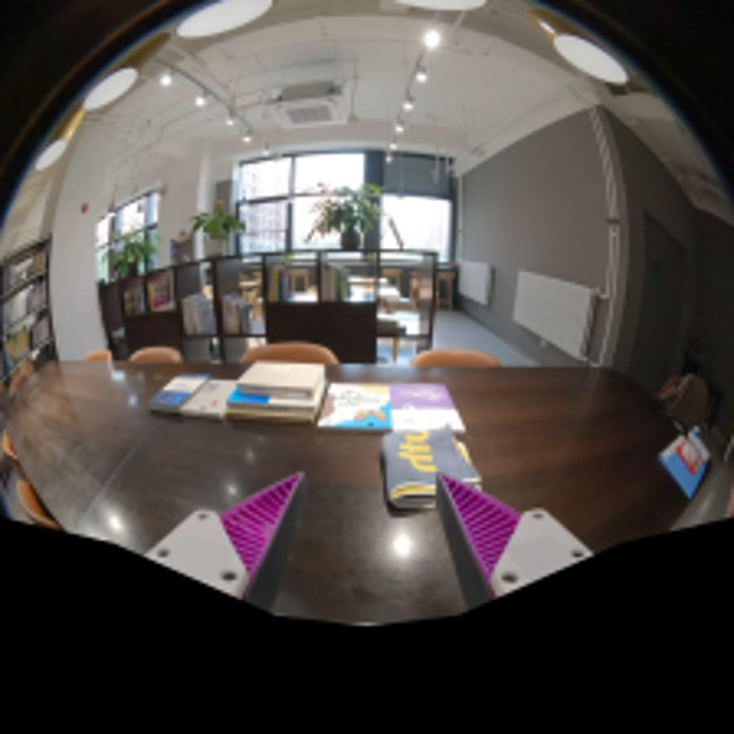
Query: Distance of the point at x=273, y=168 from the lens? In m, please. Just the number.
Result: 4.974
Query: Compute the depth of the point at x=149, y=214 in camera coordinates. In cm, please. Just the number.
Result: 479.7
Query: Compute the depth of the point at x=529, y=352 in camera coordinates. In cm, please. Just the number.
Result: 328.3
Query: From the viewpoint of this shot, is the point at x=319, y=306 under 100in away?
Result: yes
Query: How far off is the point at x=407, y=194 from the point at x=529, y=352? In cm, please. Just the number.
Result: 422.3
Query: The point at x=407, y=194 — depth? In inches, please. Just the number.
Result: 209.7
